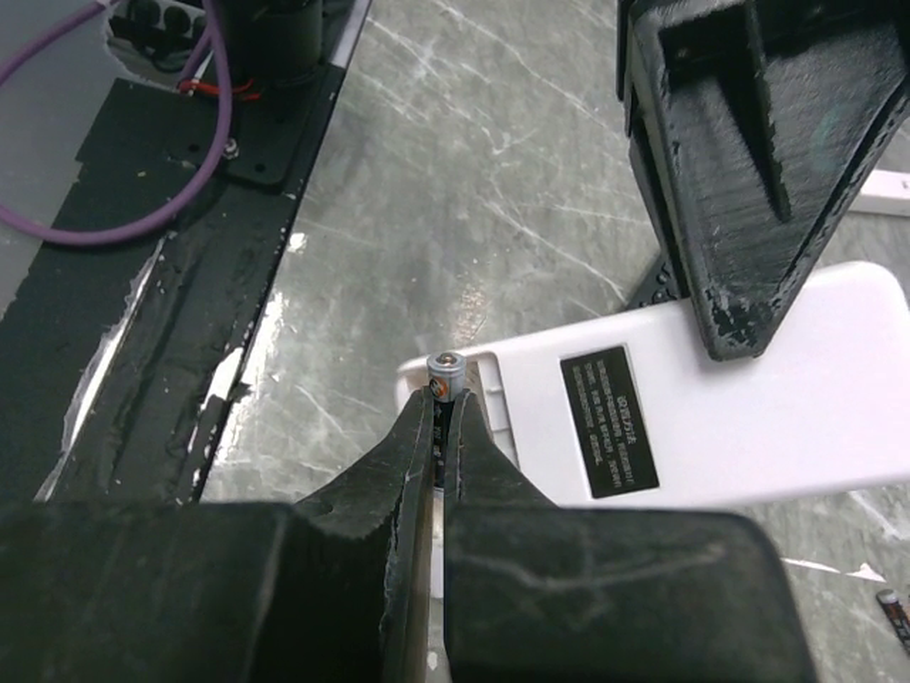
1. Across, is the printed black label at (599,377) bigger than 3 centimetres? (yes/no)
no
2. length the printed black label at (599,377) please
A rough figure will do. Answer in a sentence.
Along its longest axis, the printed black label at (599,377) measures 4 centimetres.
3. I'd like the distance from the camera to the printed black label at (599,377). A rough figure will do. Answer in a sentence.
Seen from the camera, the printed black label at (599,377) lies at a depth of 15 centimetres.
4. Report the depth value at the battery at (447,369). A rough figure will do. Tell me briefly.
The depth of the battery at (447,369) is 14 centimetres.
